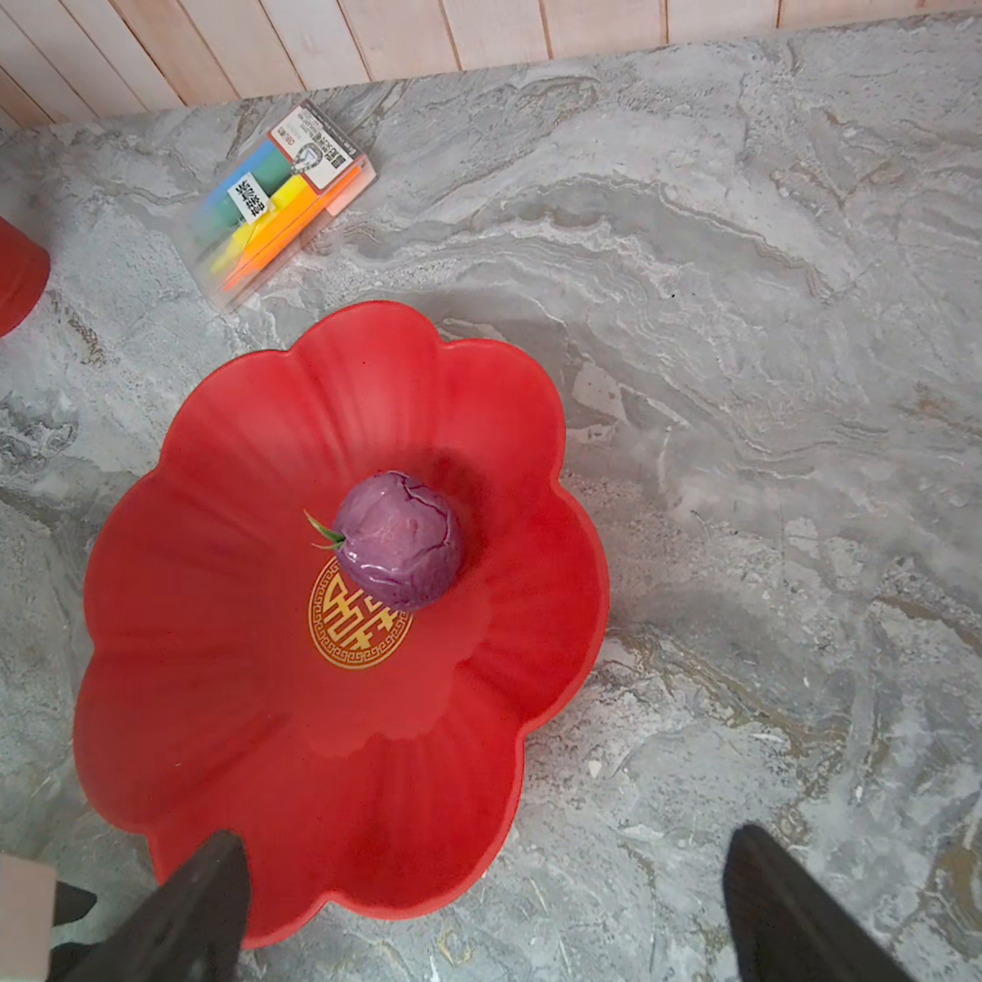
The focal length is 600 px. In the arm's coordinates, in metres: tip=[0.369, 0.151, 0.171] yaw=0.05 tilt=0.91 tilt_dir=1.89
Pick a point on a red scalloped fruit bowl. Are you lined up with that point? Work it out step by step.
Red scalloped fruit bowl: pixel (300, 718)
Spot straight below the gripper: (625, 824)
Offset right in the image ≈ -0.152 m
Offset up in the image ≈ 0.041 m
Image right, in the arm's axes = (cos(yaw), sin(yaw)) = (cos(0.05), sin(0.05)) = (0.999, 0.050)
Image up, in the arm's axes = (-sin(yaw), cos(yaw)) = (-0.050, 0.999)
Move = offset right × image right + offset up × image up = -0.152 × (0.999, 0.050) + 0.041 × (-0.050, 0.999) = (-0.154, 0.033) m
Goal = tip + move = (0.369, 0.151) + (-0.154, 0.033) = (0.215, 0.184) m
Length of the move = √((-0.154)² + 0.033²) = 0.157 m
Lined up (within 0.02 m)? 0.157 ≥ 0.02, so no
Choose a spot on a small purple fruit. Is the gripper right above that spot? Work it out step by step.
Small purple fruit: pixel (394, 533)
Spot straight below the gripper: (625, 824)
Offset right in the image ≈ -0.078 m
Offset up in the image ≈ 0.102 m
Image right, in the arm's axes = (cos(yaw), sin(yaw)) = (cos(0.05), sin(0.05)) = (0.999, 0.050)
Image up, in the arm's axes = (-sin(yaw), cos(yaw)) = (-0.050, 0.999)
Move = offset right × image right + offset up × image up = -0.078 × (0.999, 0.050) + 0.102 × (-0.050, 0.999) = (-0.083, 0.098) m
Goal = tip + move = (0.369, 0.151) + (-0.083, 0.098) = (0.286, 0.249) m
Length of the move = √((-0.083)² + 0.098²) = 0.128 m
Lined up (within 0.02 m)? 0.128 ≥ 0.02, so no
